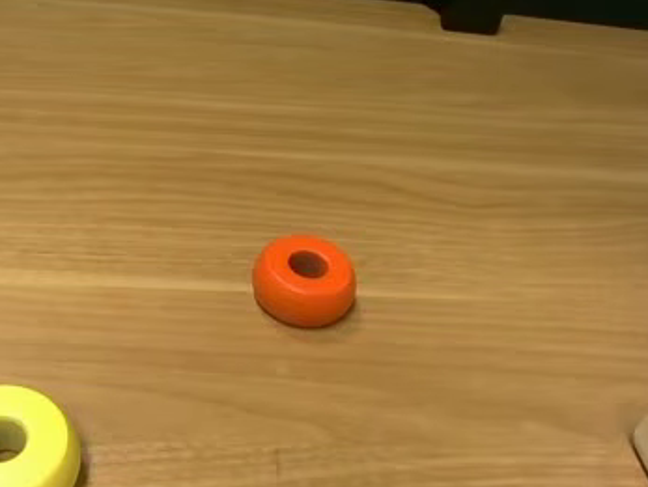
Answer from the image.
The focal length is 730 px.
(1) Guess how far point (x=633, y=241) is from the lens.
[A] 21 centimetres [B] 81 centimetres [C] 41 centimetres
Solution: C
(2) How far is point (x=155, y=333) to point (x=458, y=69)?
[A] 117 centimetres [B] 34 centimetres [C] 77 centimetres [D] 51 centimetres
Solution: B
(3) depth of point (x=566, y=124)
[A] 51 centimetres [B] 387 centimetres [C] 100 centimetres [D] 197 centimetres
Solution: A
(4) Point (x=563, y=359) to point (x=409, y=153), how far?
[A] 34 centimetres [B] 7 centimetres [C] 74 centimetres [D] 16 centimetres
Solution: D
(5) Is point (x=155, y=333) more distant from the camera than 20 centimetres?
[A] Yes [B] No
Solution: A
